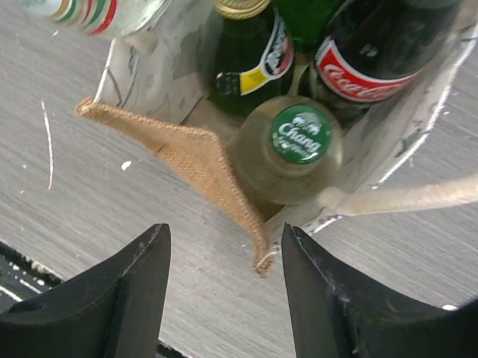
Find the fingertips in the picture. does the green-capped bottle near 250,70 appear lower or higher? higher
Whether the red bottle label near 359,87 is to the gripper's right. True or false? true
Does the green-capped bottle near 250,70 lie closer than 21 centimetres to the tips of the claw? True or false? true
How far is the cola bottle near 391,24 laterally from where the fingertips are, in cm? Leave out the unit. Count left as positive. -6.8
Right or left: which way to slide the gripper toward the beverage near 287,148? right
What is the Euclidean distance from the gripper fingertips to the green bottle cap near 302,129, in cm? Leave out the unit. 5.9
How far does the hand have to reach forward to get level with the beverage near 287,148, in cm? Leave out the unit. 4.3
